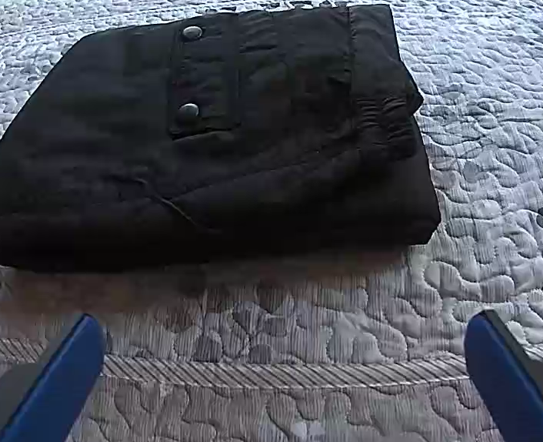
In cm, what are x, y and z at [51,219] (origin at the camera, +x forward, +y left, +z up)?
(28.2, 14.1, -0.1)

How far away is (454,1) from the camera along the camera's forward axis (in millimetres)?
529

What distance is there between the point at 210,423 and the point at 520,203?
0.274 metres

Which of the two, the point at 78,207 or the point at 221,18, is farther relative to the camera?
the point at 221,18

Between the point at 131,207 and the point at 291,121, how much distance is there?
0.123 metres

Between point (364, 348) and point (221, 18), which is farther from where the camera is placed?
point (221, 18)

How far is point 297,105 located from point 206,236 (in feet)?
0.370

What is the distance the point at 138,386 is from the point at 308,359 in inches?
4.47

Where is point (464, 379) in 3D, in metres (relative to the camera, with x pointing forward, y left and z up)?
(0.275, -0.123, -0.103)

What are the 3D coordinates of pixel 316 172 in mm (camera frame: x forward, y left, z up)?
(286, -27, 29)

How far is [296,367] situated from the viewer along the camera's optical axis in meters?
0.293

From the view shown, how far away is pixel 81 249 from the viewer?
0.955ft

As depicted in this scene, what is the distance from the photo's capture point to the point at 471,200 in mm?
341

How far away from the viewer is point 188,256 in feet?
1.038

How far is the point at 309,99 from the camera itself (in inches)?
12.75

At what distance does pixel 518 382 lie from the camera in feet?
0.282

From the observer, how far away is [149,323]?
0.319 metres

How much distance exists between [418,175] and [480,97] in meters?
0.165

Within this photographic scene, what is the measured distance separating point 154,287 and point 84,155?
0.106m

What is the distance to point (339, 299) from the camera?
31.6 centimetres

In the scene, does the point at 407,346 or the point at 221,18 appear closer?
the point at 407,346
